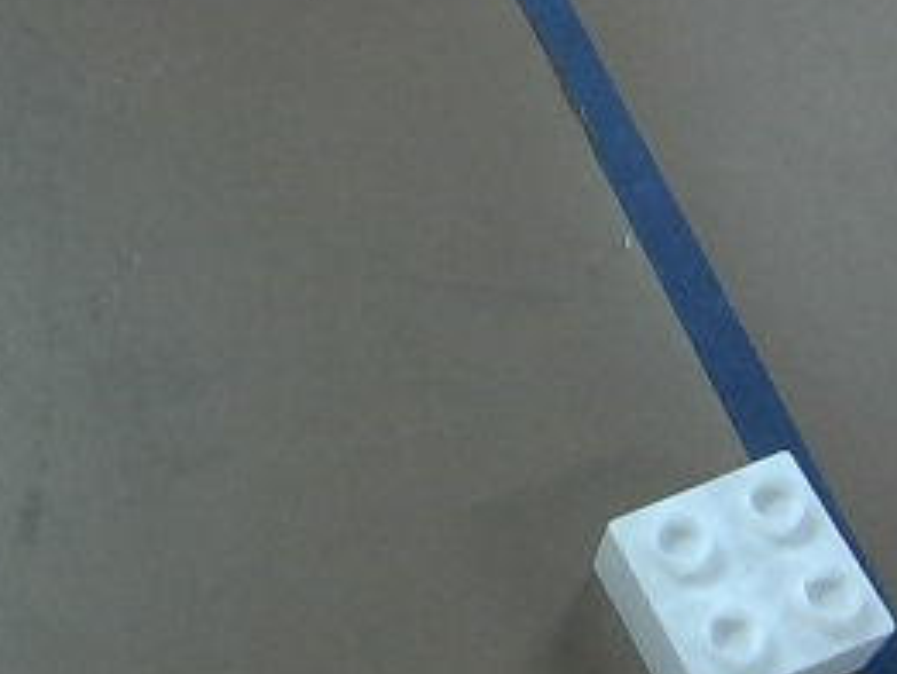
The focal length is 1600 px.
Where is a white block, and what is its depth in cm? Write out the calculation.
Pixel: (744, 596)
Edge pixels: (639, 646), (839, 539)
Span in the image = √((839 − 639)² + (646 − 539)²) = 227 px
Real span ≈ 3.4 cm
Distance from the camera = focal length × real span / span in the image = 1600 × 3.4 / 227 = 24.0 cm
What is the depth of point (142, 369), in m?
0.286
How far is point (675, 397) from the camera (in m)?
0.279
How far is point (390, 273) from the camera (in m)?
0.293
